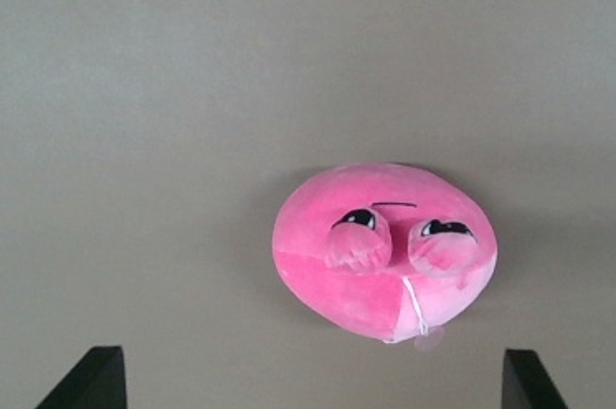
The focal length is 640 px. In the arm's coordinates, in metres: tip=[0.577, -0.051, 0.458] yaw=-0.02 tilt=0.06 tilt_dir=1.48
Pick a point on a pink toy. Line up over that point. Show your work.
Pink toy: pixel (385, 249)
Where the gripper would land: (338, 221)
Offset right in the picture: about 0.032 m
Offset up in the picture: about -0.018 m
Picture right, in the arm's axes = (cos(yaw), sin(yaw)) = (cos(-0.02), sin(-0.02)) = (1.000, -0.020)
Picture up, in the arm's axes = (-sin(yaw), cos(yaw)) = (0.020, 1.000)
Move = offset right * picture right + offset up * picture up = 0.032 * (1.000, -0.020) + (-0.018) * (0.020, 1.000) = (0.032, -0.019) m
Goal = tip + move = (0.577, -0.051) + (0.032, -0.019) = (0.609, -0.070) m
Distance to move = sqrt(0.032^2 + (-0.019)^2) = 0.037 m
Lined up already (within 0.02 m)? 0.037 >= 0.02, so no
